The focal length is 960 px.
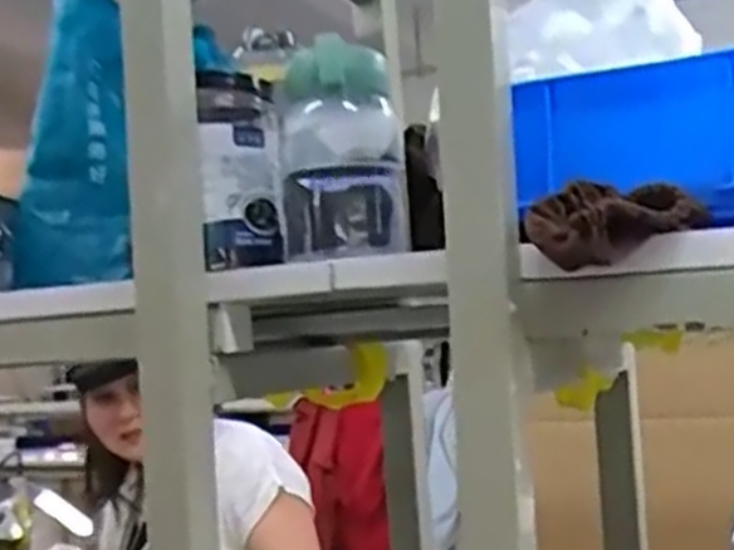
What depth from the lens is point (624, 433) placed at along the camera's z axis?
2.463 feet

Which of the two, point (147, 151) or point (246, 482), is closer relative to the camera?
point (147, 151)

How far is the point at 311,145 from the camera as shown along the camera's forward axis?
1.961ft

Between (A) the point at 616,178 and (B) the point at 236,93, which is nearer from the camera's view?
(A) the point at 616,178

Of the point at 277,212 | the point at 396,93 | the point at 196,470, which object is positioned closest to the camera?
the point at 196,470

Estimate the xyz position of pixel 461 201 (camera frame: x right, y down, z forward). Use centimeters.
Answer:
(4.8, -3.7, 48.1)

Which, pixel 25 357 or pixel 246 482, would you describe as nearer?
pixel 25 357

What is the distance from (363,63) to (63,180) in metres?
0.292

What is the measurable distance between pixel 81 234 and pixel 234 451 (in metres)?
0.868

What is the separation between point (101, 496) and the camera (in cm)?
158.0

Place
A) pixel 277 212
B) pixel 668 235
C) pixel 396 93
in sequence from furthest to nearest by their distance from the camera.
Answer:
pixel 396 93
pixel 277 212
pixel 668 235

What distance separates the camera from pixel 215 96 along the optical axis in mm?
602

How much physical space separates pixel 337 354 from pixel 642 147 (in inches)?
12.47

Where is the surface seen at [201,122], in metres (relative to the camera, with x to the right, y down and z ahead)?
(-0.100, -0.092, 0.578)

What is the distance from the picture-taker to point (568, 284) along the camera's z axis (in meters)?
0.496

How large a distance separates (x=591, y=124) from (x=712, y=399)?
51.11 inches

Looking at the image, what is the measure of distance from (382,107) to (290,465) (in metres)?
1.041

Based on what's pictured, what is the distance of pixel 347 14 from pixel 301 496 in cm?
88.9

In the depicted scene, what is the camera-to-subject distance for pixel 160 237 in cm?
56.3

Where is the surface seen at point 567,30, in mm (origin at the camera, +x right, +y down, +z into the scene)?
(115, -141, 549)

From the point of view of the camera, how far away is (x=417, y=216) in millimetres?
580

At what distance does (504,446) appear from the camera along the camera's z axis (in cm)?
46.6

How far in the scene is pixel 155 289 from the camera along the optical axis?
1.843 feet
